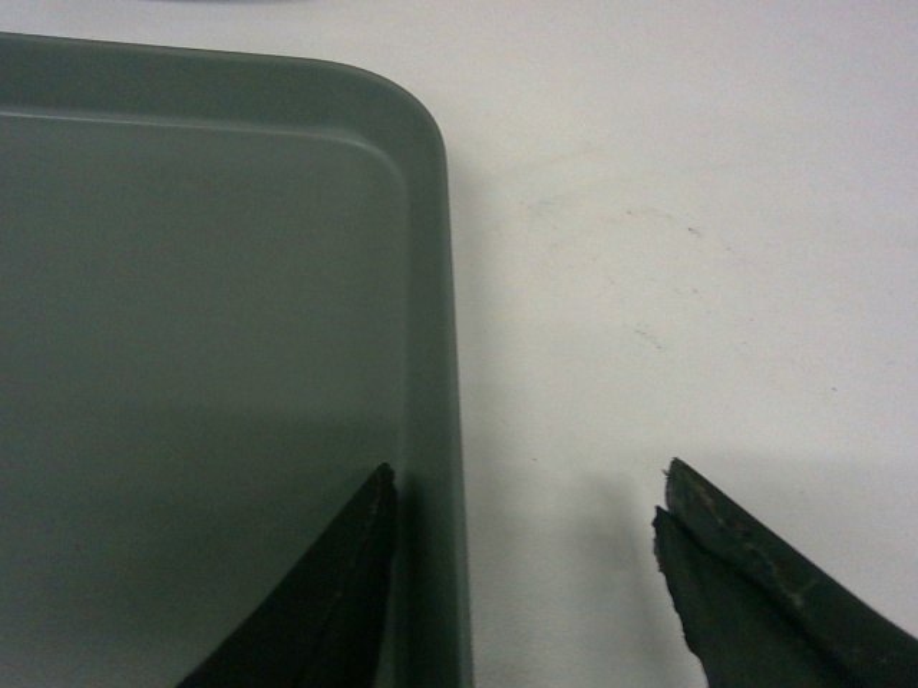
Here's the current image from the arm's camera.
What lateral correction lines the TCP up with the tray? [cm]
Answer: 5.7cm to the left.
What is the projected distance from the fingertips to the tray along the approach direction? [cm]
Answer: 2.3cm.
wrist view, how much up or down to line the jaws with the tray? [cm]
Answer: 1.7cm up.
